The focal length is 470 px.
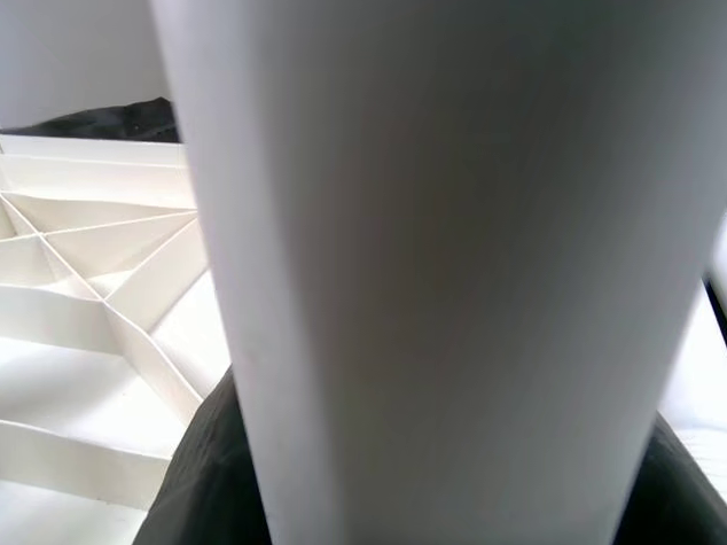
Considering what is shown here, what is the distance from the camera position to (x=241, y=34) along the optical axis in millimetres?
42

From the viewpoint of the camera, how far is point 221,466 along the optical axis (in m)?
0.061

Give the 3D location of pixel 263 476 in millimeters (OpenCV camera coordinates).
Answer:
(-14, 28, 64)

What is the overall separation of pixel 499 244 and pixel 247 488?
0.150 feet

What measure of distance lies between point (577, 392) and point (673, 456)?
25 millimetres

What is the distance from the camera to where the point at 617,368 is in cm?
5.3

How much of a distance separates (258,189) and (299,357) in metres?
0.020

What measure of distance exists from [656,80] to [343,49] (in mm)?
28

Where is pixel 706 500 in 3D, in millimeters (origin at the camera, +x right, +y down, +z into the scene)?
(44, 29, 60)

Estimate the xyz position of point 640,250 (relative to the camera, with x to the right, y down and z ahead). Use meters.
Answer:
(0.028, -0.002, 0.047)

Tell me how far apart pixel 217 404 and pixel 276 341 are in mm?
21

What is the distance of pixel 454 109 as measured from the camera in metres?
0.040

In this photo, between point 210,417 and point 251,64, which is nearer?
point 251,64

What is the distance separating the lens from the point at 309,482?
0.202 ft

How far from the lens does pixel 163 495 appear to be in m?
0.061

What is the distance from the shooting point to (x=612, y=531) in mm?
66

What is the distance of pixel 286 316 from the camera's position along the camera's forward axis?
0.174 feet

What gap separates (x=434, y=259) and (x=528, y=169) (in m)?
0.012

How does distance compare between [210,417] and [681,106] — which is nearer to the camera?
[681,106]

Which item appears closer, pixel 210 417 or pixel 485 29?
pixel 485 29

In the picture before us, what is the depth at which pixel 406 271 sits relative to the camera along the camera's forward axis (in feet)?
0.151
